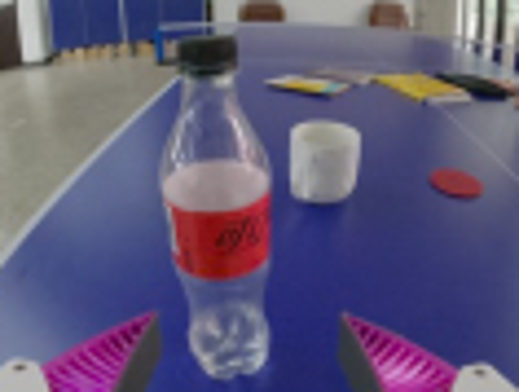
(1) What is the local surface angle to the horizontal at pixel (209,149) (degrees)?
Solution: 69
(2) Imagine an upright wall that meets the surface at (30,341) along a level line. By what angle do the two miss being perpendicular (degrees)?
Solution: 0
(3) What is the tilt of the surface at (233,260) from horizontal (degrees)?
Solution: 88
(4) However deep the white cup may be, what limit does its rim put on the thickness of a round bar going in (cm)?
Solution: 8.0
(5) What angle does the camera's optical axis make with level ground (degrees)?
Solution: 30
